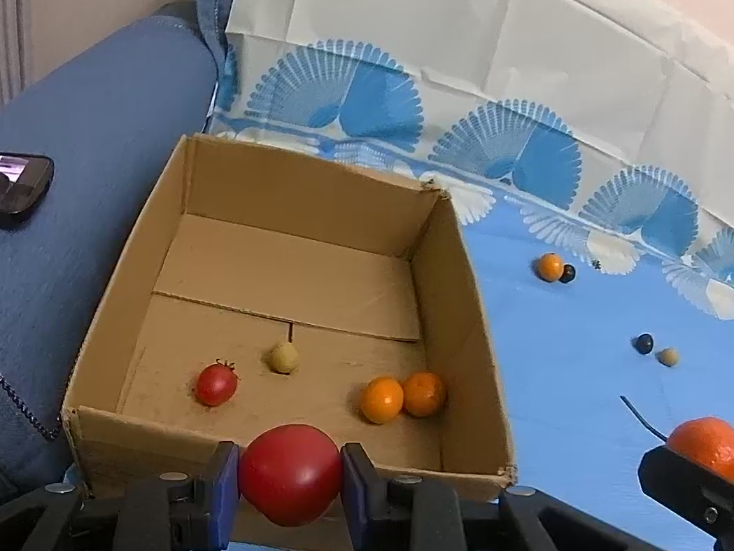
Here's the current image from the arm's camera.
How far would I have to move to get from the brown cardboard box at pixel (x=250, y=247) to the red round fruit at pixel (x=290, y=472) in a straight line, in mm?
~442 mm
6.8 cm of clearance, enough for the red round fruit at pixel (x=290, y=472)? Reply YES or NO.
YES
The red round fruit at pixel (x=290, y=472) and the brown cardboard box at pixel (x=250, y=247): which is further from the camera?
the brown cardboard box
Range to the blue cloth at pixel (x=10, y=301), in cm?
~30.7 cm
